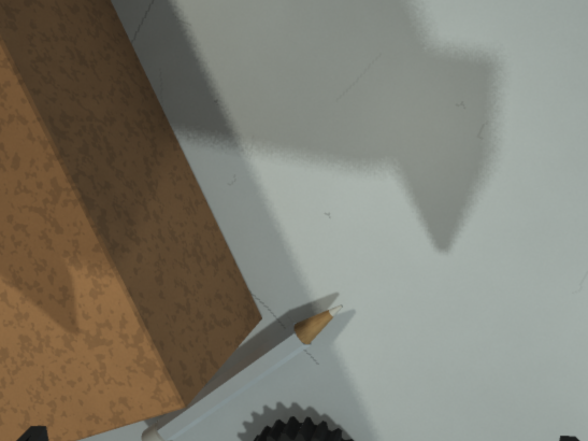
**Is pixel (x=9, y=15) located more distant from the camera compared to pixel (x=502, y=267)?
[A] No
[B] Yes**
[A] No

**Is pixel (x=98, y=335) located more distant from the camera compared to pixel (x=253, y=71)?
[A] No
[B] Yes**
[A] No

**Is pixel (x=396, y=333) located more distant from the camera compared to pixel (x=26, y=201)?
[A] No
[B] Yes**
[B] Yes

